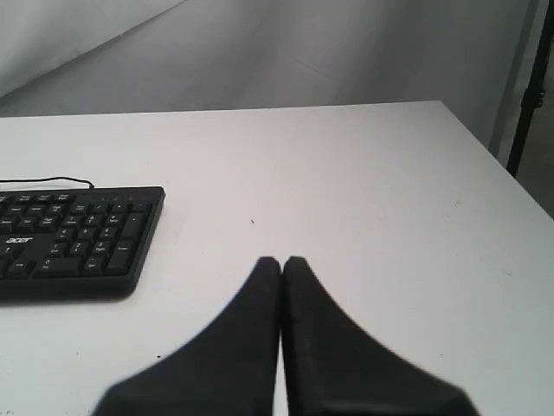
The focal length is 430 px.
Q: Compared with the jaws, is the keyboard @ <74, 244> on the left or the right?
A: left
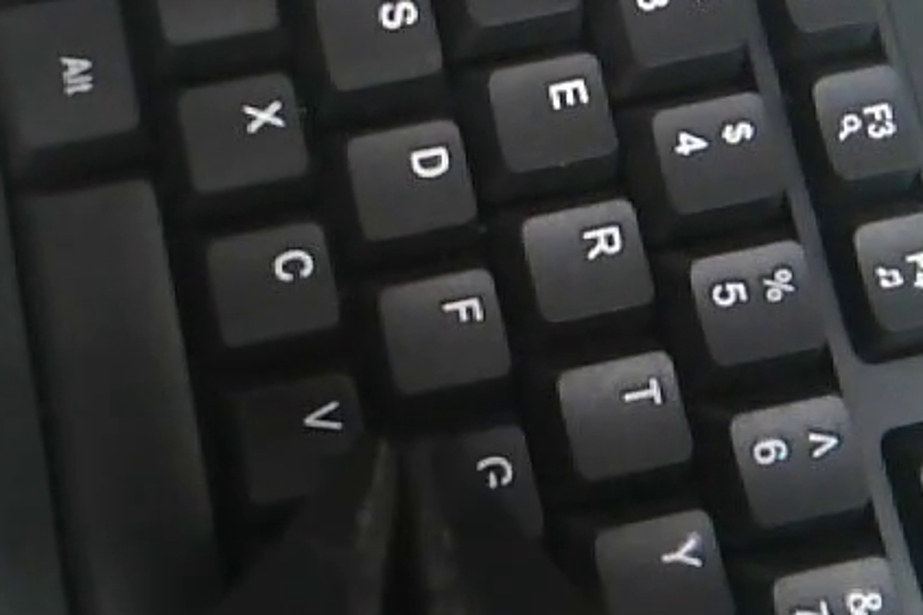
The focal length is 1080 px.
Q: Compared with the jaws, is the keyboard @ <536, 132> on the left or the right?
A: right
